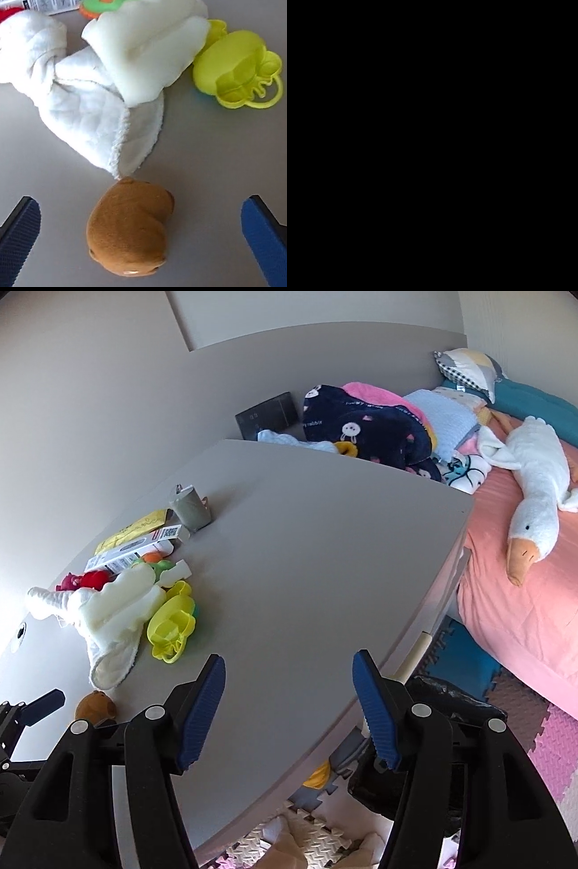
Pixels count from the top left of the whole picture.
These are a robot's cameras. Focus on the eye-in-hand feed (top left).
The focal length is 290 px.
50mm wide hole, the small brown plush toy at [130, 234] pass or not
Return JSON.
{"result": true}

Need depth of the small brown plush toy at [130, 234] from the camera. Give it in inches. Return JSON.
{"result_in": 4.3}

